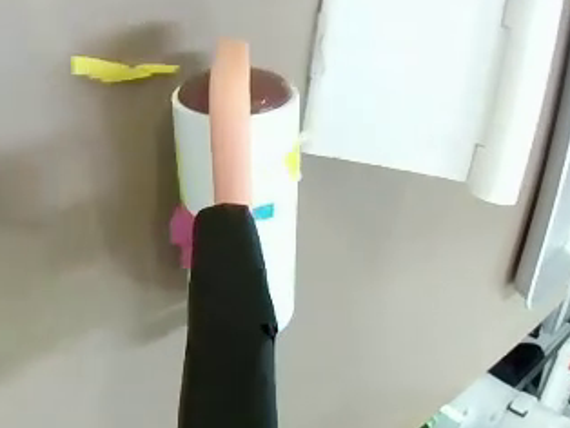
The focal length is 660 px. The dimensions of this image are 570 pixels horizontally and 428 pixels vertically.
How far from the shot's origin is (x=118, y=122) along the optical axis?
0.236 metres

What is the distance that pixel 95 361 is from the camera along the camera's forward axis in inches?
10.49

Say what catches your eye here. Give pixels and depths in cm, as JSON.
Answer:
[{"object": "white roller", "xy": [525, 80], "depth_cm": 29.3}, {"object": "yellow scrap", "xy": [118, 68], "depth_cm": 22.4}]

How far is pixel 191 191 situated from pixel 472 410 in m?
0.885

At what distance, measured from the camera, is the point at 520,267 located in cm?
71.0

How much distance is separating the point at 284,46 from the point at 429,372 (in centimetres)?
41.6

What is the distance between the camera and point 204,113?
0.221 meters

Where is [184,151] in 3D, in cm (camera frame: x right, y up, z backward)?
(-3.5, 2.3, -23.2)

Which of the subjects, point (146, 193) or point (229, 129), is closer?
point (229, 129)

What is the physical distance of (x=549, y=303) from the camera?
0.959 metres

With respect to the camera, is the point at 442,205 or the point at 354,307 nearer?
the point at 354,307

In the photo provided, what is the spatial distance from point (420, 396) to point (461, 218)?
19.4 cm

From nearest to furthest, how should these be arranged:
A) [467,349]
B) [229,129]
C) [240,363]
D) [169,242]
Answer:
[240,363] < [229,129] < [169,242] < [467,349]

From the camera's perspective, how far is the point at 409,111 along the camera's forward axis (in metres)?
0.314

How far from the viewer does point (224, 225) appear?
0.172 meters

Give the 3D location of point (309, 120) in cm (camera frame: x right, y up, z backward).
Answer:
(1.3, 4.5, -32.0)

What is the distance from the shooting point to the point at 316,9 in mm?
303
